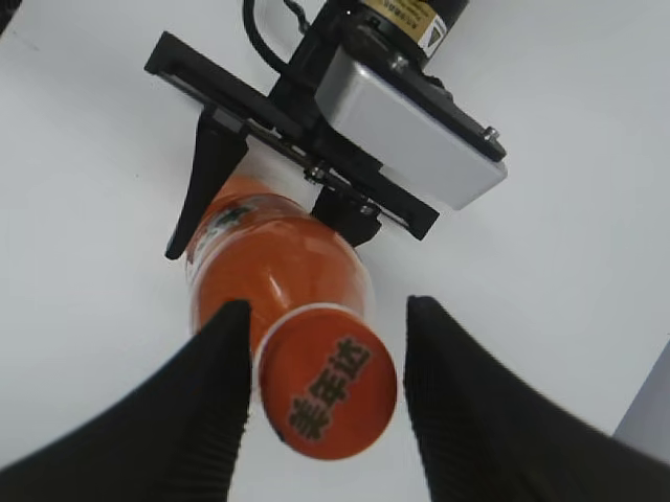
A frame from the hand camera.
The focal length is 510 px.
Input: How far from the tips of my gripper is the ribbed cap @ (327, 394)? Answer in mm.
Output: 18 mm
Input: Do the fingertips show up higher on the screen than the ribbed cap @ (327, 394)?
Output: yes
